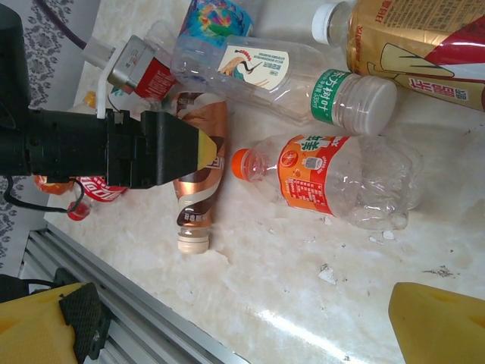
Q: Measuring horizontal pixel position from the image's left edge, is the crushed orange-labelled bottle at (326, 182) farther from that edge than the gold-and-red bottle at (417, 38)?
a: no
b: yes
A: a
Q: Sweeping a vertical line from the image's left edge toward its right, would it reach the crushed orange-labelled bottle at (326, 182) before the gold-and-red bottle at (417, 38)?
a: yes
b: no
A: a
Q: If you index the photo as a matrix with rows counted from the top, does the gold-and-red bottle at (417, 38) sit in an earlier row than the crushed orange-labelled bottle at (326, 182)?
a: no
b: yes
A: b
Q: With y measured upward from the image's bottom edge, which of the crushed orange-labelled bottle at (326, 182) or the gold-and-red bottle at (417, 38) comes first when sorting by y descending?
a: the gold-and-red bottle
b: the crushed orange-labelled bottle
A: a
